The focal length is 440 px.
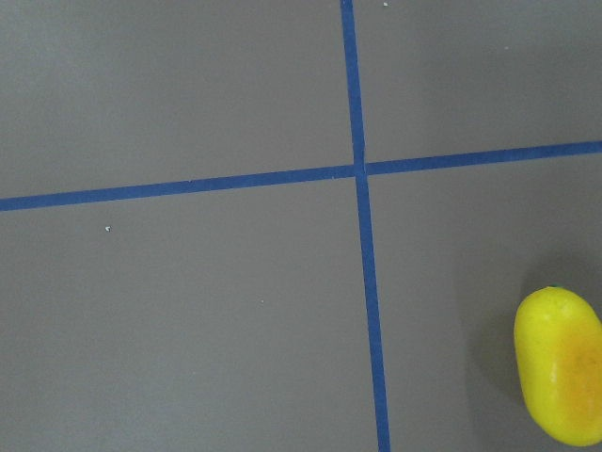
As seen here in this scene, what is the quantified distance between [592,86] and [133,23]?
36.8 centimetres

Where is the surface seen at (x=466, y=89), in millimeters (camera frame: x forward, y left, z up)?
(346, -131, 109)

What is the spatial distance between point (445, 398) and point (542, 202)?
17.5 centimetres

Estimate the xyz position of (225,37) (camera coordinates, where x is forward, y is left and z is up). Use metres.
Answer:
(0.347, 0.060, 0.151)

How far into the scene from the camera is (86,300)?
0.355 meters

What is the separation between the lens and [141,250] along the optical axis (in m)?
0.353

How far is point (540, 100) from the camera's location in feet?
1.133

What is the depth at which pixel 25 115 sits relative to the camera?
352 millimetres

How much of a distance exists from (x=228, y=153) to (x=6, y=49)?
0.653ft

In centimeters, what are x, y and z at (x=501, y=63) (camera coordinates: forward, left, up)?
(34.5, -15.9, 13.0)

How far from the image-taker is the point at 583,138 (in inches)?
13.60

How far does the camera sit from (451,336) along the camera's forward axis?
35.1 cm

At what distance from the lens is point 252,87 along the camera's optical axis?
0.348 m

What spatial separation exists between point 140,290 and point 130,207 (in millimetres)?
68

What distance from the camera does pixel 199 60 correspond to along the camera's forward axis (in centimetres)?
34.8

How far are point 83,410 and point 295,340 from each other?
7.25 inches

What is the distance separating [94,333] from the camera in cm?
35.6

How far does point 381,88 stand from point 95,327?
0.301 metres
